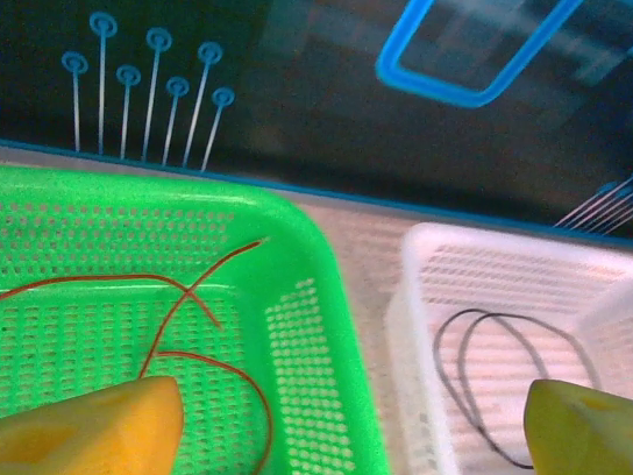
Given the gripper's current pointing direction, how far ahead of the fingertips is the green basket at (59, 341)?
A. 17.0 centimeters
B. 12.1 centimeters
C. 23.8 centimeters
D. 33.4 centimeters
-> A
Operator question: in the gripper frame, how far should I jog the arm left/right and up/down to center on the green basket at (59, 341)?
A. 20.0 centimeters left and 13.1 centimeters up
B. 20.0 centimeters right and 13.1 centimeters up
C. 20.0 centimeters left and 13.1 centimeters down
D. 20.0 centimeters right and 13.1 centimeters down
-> C
